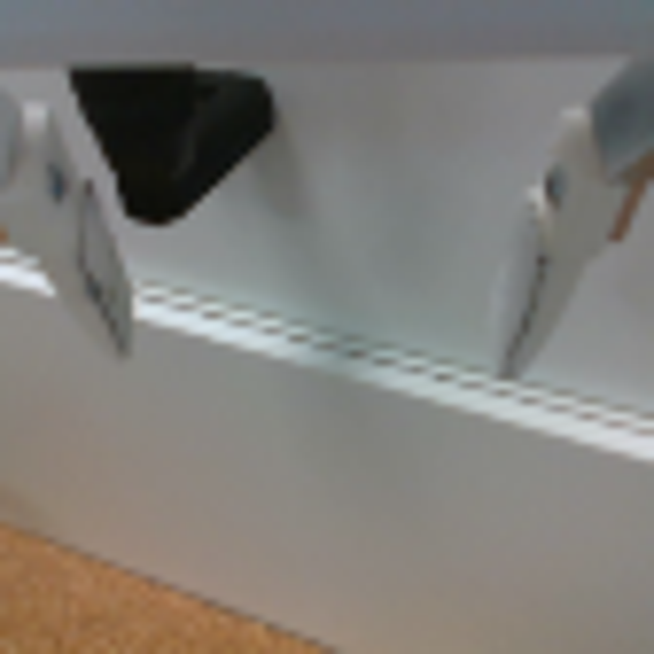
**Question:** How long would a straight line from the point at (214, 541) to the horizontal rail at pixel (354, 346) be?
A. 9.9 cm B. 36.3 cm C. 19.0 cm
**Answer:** C. 19.0 cm

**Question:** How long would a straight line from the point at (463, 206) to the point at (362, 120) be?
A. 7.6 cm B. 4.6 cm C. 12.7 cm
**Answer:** B. 4.6 cm

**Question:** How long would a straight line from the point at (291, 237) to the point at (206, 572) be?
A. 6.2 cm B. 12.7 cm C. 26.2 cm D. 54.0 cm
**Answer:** C. 26.2 cm

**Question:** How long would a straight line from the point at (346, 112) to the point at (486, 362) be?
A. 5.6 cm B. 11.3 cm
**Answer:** B. 11.3 cm

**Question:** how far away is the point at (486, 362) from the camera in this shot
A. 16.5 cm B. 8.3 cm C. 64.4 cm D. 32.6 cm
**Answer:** D. 32.6 cm

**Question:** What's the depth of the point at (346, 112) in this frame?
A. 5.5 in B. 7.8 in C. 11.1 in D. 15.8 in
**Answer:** C. 11.1 in

